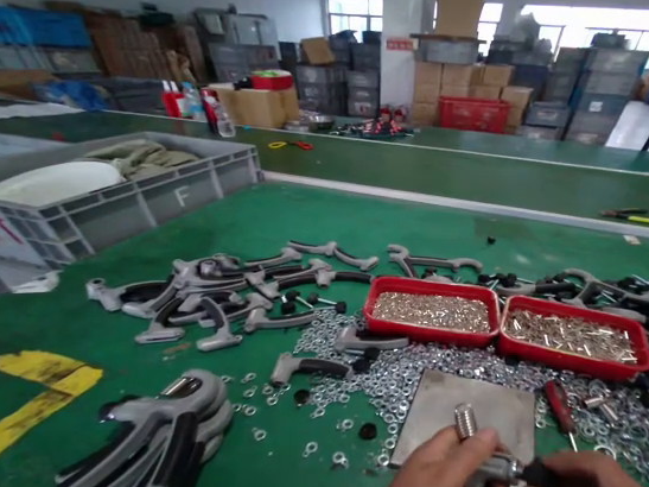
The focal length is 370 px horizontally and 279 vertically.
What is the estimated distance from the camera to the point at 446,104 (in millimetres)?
3186

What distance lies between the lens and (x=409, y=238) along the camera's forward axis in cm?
83.5

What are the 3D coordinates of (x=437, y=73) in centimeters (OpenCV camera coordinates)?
(116.6, -230.6, 364.9)

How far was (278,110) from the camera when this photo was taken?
1.945m

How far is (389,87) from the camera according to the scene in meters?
4.467

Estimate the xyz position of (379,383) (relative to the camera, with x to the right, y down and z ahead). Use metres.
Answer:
(0.075, 0.248, 0.481)

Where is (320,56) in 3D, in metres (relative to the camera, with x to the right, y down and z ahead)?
(0.011, -2.729, 4.255)

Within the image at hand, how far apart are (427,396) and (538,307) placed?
254 millimetres

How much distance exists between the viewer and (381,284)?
0.596 meters

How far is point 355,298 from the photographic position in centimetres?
65.4

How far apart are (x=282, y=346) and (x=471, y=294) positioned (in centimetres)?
31.4

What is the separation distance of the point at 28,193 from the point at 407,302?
0.933m

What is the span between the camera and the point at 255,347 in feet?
1.912

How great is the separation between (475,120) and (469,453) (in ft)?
12.202

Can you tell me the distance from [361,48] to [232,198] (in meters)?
7.357

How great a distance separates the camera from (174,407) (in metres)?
0.412

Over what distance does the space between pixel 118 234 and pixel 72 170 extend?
29.8 cm

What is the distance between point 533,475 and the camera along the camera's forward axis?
23.1cm
